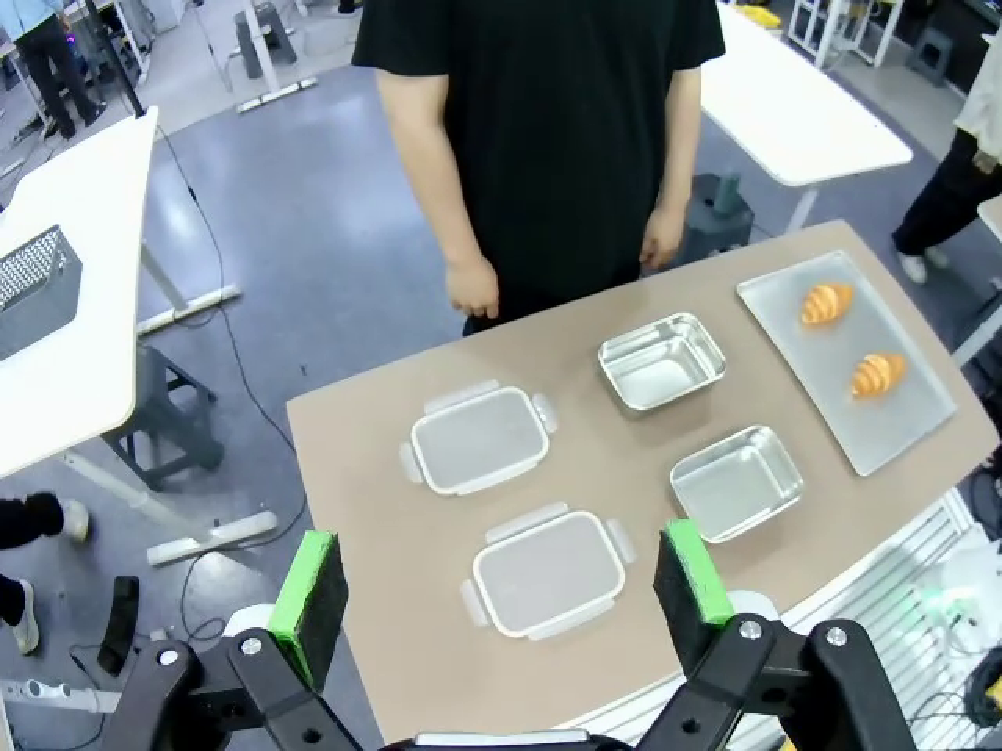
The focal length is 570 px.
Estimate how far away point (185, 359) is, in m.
2.002
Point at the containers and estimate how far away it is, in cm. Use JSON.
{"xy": [661, 360], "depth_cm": 90.0}
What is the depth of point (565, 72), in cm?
65.8
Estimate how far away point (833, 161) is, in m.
1.178
